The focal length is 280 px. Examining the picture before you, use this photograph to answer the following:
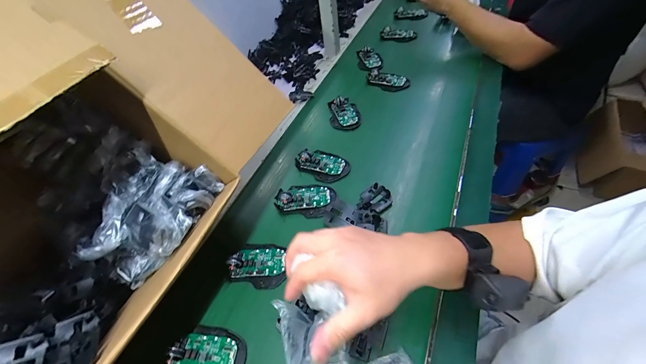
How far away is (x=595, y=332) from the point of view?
21.5 centimetres

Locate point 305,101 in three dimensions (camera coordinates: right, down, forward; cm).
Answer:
(-4.7, -21.4, 73.2)

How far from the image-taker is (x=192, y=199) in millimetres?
384

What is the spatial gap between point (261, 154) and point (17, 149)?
0.373 metres

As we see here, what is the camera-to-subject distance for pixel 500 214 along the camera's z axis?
1136 mm

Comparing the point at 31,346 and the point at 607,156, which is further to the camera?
the point at 607,156

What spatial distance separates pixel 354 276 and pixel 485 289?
0.126 m

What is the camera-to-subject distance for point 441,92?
0.698m

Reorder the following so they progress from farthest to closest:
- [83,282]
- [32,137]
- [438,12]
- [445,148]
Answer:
[438,12] → [445,148] → [32,137] → [83,282]

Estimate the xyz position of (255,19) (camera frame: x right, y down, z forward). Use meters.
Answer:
(-0.256, -0.617, 1.045)

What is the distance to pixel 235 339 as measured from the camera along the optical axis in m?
0.389

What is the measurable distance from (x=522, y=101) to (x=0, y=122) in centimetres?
104.7

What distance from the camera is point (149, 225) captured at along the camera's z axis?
347 mm

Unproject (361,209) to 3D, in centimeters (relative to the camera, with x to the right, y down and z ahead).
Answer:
(6.8, 4.9, 48.1)

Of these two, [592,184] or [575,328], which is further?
[592,184]

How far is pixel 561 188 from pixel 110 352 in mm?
1615

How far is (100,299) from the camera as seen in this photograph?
35.9cm

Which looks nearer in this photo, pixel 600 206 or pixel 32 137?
pixel 600 206

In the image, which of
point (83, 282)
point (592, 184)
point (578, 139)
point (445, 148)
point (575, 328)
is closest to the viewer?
point (575, 328)

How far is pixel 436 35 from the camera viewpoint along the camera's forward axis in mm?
866

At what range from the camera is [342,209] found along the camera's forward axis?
0.481 m

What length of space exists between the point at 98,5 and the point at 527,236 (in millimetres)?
606

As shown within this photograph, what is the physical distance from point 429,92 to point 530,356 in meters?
0.592
